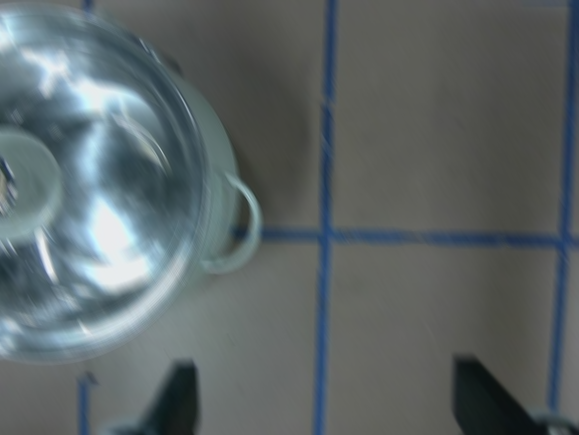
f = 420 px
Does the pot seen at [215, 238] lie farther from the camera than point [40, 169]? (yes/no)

yes

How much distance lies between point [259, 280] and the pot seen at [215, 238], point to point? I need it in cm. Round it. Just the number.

11

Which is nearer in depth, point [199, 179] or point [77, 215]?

point [199, 179]

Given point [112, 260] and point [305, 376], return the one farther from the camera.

point [305, 376]

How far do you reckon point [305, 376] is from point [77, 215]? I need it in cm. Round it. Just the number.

26

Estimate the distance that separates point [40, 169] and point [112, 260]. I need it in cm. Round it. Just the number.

13

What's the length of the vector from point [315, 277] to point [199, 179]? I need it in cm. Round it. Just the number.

18

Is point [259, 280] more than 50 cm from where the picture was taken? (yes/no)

no

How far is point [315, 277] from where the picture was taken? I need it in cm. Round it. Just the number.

42

